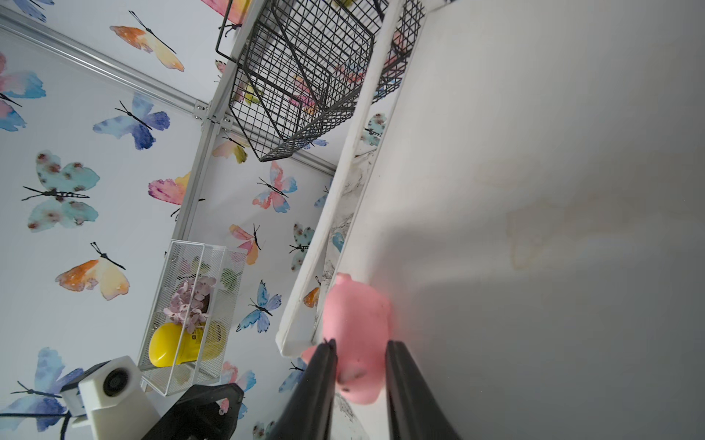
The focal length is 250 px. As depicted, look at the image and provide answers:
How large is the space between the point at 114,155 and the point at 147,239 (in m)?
0.188

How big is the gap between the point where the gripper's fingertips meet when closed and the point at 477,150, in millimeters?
90

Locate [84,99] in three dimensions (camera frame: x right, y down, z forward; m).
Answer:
(-0.572, -0.236, 0.521)

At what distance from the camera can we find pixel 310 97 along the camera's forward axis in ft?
1.701

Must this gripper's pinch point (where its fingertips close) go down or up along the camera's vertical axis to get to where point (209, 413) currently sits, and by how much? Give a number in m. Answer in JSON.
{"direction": "down", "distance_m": 0.131}

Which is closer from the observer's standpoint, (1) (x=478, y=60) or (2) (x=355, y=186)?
(1) (x=478, y=60)

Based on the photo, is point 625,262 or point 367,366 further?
point 367,366

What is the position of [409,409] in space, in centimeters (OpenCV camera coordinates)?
(1.5, 4.7, 6.5)

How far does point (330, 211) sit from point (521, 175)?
0.279ft

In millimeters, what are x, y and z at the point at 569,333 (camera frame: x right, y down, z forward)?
(58, 29, 66)

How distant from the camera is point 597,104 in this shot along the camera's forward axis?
7.1 centimetres

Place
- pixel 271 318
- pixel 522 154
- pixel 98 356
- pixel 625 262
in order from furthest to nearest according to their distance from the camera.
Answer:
pixel 271 318
pixel 98 356
pixel 522 154
pixel 625 262

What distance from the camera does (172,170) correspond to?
2.014ft

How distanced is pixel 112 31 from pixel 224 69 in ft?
0.625

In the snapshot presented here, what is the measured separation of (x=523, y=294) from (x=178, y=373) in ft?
2.007

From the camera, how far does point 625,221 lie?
62mm

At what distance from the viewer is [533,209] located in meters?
0.079

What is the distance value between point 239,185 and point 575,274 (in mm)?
759

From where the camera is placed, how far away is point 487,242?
0.088 m

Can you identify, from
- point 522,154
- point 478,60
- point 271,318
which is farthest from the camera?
point 271,318

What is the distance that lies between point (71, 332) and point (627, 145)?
0.825 metres

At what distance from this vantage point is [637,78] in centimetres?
6.6

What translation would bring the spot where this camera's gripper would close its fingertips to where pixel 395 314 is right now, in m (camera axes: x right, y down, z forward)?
(0.018, -0.010, 0.016)

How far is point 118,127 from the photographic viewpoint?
1.816ft

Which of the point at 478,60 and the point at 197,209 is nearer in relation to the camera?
the point at 478,60

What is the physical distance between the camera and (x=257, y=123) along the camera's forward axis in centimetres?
66.6

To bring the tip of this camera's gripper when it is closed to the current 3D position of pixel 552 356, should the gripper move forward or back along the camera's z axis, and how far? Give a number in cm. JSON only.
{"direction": "back", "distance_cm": 2.7}
